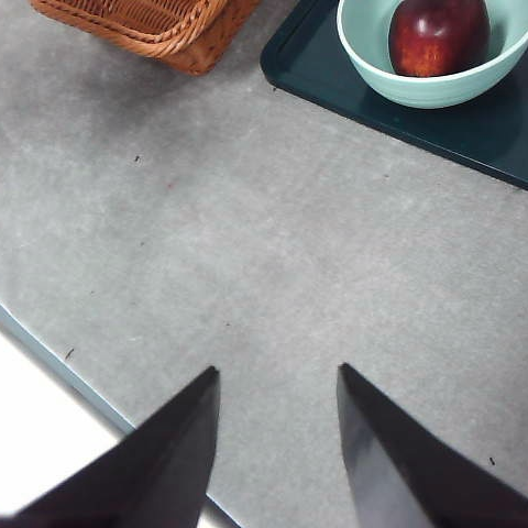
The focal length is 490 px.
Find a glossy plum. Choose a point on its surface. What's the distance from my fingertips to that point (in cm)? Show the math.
Where the fingertips would meet: at (279, 381), depth ≈ 12.3 cm
Glossy plum: at (438, 36), depth ≈ 29.2 cm
Forward = object depth − fingertip depth = 29.2 − 12.3 = 16.9 cm
Right of the fingertips ≈ 9.4 cm
Down from the fingertips ≈ -16.2 cm
Distance = √(forward² + right² + down²) = √(16.9² + 9.4² + (-16.2)²) = 25.2 cm
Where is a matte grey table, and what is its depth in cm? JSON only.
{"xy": [246, 276], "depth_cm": 33.0}
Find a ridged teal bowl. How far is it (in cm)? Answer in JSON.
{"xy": [432, 90], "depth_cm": 28.3}
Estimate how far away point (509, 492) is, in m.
0.071
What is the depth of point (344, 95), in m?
0.359
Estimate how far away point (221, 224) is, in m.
0.351
